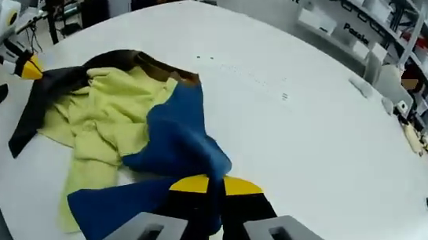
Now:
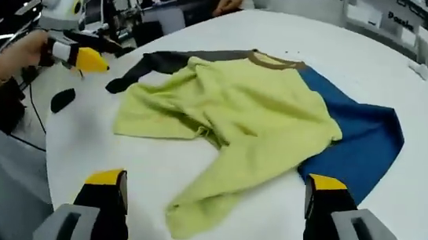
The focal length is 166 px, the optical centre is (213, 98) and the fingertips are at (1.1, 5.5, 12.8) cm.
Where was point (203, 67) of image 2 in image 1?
[102, 76]
